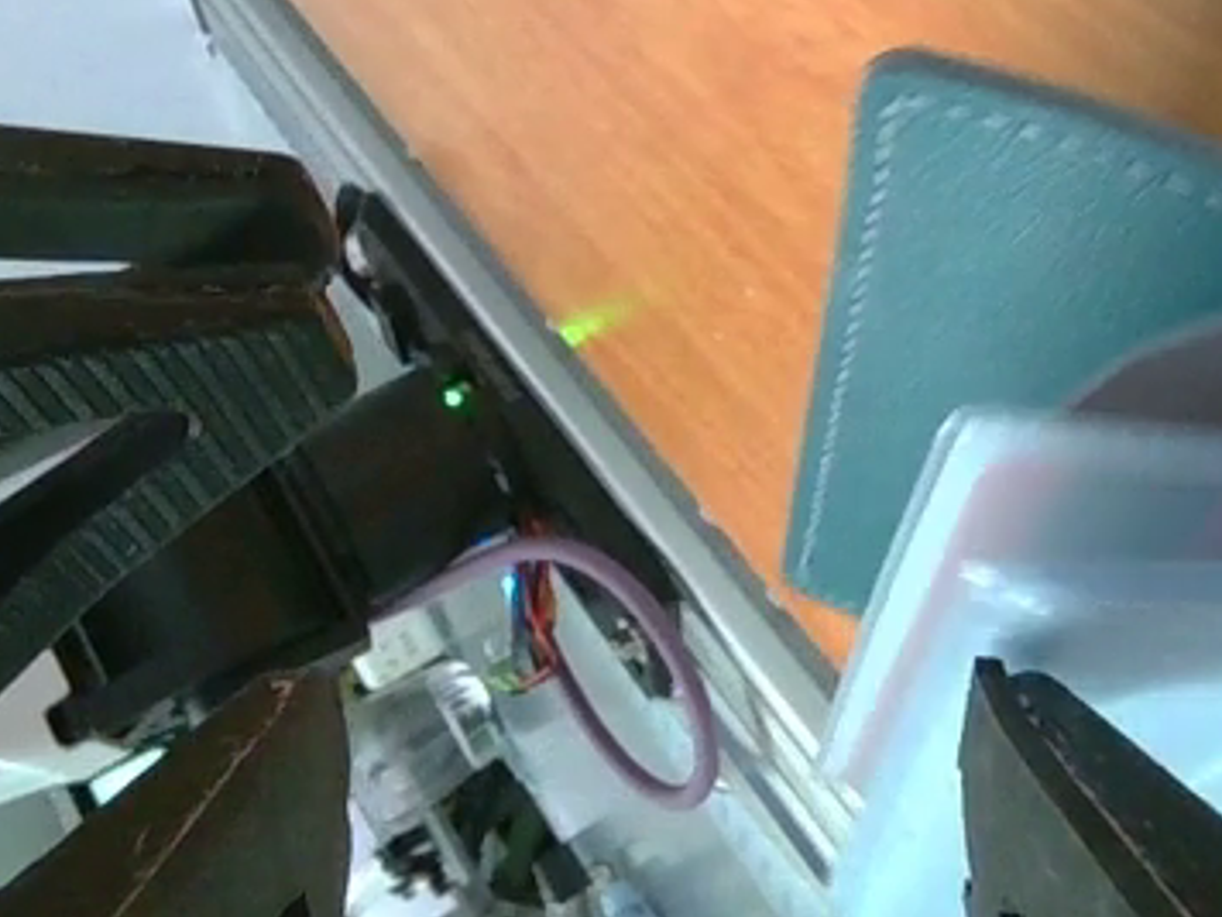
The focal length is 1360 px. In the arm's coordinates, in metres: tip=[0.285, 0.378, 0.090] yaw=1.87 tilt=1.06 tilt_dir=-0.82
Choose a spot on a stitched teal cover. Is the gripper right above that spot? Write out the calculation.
Stitched teal cover: pixel (1034, 235)
Going straight down, the gripper lands at: (936, 570)
Error right in the picture: about -0.016 m (as if seen from straight overhead; perspective puts the point's pixel right of the landing spot)
Error up in the picture: about 0.010 m
Picture right, in the arm's axes = (cos(yaw), sin(yaw)) = (cos(1.87), sin(1.87)) = (-0.295, 0.956)
Picture up, in the arm's axes = (-sin(yaw), cos(yaw)) = (-0.956, -0.295)
Move = error right * picture right + error up * picture up = -0.016 * (-0.295, 0.956) + 0.010 * (-0.956, -0.295) = (-0.005, -0.018) m
Target = tip + move = (0.285, 0.378) + (-0.005, -0.018) = (0.280, 0.360) m
Distance to move = sqrt((-0.005)^2 + (-0.018)^2) = 0.019 m
Lined up (within 0.02 m)? 0.019 < 0.02, so yes
